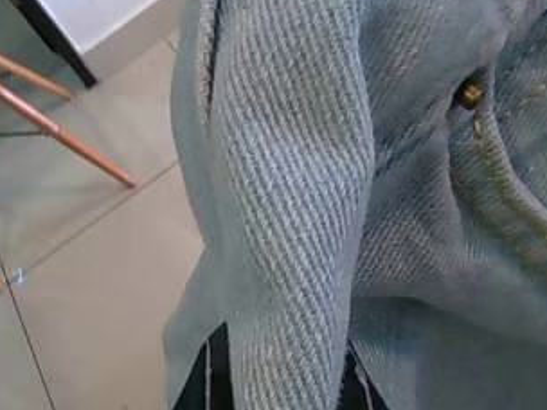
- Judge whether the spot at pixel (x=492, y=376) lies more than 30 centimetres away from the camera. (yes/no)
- No
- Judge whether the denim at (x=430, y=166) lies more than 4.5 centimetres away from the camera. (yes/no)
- Yes
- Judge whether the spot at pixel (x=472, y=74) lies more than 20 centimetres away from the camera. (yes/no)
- No
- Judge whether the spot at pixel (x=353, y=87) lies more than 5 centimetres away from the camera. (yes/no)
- Yes
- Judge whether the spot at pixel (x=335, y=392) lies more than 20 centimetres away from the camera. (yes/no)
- No
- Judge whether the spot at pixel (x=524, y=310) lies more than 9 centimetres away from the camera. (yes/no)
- Yes
